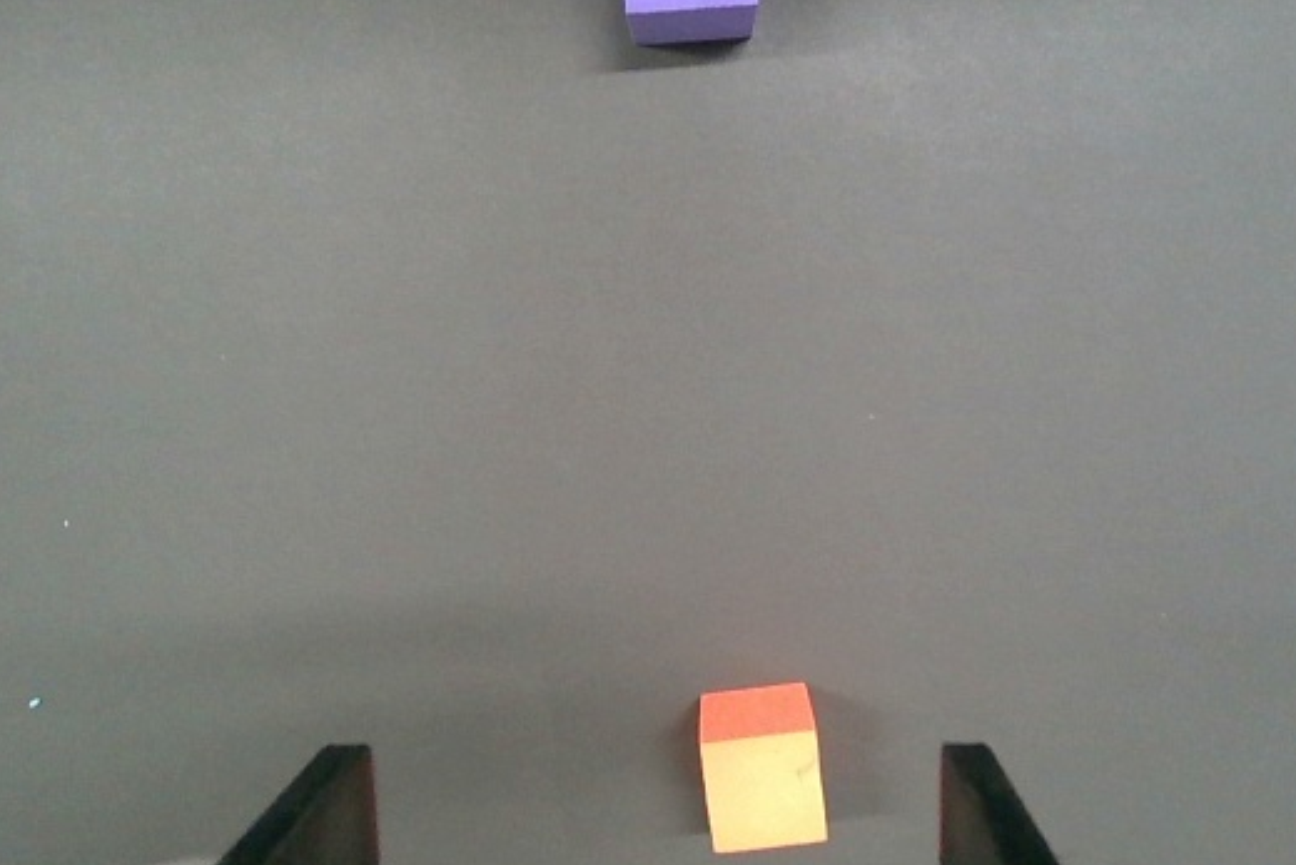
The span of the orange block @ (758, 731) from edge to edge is 6.0 cm.
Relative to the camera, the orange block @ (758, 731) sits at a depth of 50.0 cm.
